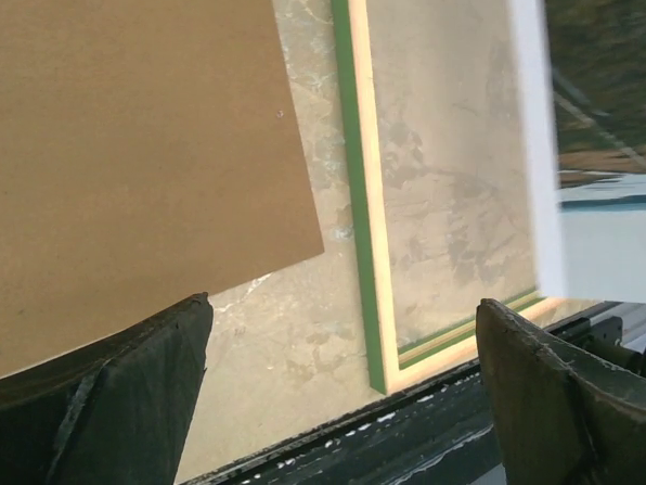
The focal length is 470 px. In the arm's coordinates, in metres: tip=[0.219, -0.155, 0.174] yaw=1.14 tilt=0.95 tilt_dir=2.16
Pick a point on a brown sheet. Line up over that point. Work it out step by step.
Brown sheet: at (107, 187)
Where the gripper would land: (195, 253)
Gap right in the image ~ -0.045 m
Gap up in the image ~ 0.038 m
Image right, in the arm's axes = (cos(yaw), sin(yaw)) = (cos(1.14), sin(1.14)) = (0.418, 0.909)
Image up, in the arm's axes = (-sin(yaw), cos(yaw)) = (-0.909, 0.418)
Move = gap right * image right + gap up * image up = -0.045 * (0.418, 0.909) + 0.038 * (-0.909, 0.418) = (-0.053, -0.025) m
Goal = tip + move = (0.219, -0.155) + (-0.053, -0.025) = (0.166, -0.180) m
Length of the move = sqrt((-0.053)**2 + (-0.025)**2) = 0.059 m
Lined up before the move (within 0.02 m)? 0.059 >= 0.02, so no
